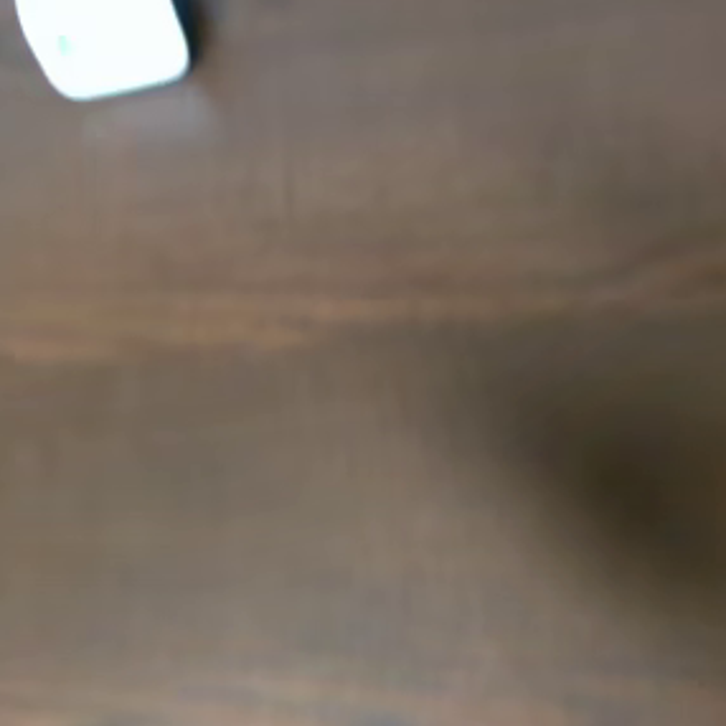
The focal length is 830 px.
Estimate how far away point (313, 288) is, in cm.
42.0
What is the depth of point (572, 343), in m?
0.379
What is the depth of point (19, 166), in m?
0.499
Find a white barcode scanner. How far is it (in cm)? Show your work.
Location: (105, 21)
Opposite edges: (26, 38), (186, 38)
Size in pixels = 186 − 26 = 160 px
Real size ≈ 9.1 cm
Distance = focal length × real size / size in pixels = 830 × 9.1 / 160 = 47.2 cm
